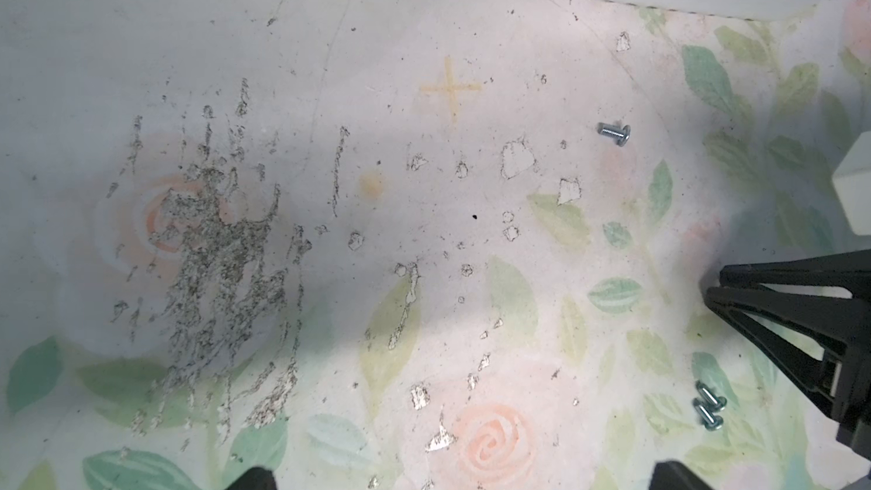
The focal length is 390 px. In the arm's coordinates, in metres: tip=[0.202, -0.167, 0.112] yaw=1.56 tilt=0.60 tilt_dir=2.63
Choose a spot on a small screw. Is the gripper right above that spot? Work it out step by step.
Small screw: at (607, 130)
Spot straight below the gripper: (402, 362)
Gap right in the picture ~ 0.117 m
Gap up in the picture ~ 0.116 m
Picture right, in the arm's axes = (cos(yaw), sin(yaw)) = (cos(1.56), sin(1.56)) = (0.011, 1.000)
Picture up, in the arm's axes = (-sin(yaw), cos(yaw)) = (-1.000, 0.011)
Move = gap right * picture right + gap up * picture up = 0.117 * (0.011, 1.000) + 0.116 * (-1.000, 0.011) = (-0.115, 0.118) m
New position = tip + move = (0.202, -0.167) + (-0.115, 0.118) = (0.087, -0.049) m
Distance to move = sqrt((-0.115)**2 + 0.118**2) = 0.165 m
Lined up (within 0.02 m)? 0.165 >= 0.02, so no
